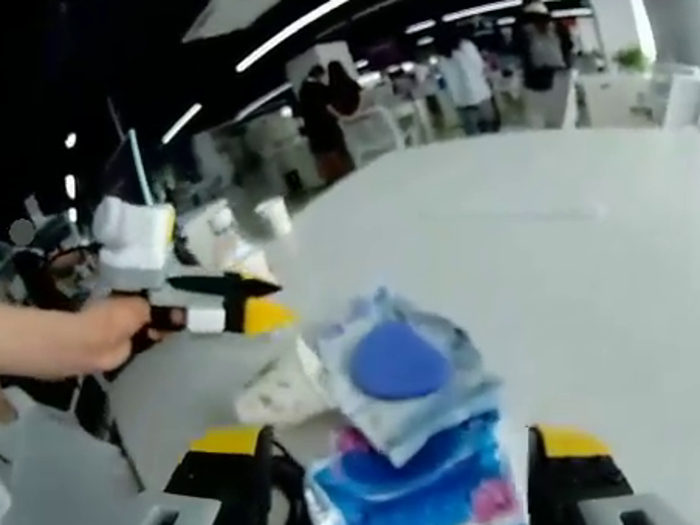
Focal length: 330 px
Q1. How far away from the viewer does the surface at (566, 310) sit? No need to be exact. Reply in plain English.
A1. About 26 cm.

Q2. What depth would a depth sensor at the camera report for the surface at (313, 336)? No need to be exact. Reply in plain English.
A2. 39 cm or so.

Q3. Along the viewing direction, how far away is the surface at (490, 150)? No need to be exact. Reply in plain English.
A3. 78 cm from the camera.

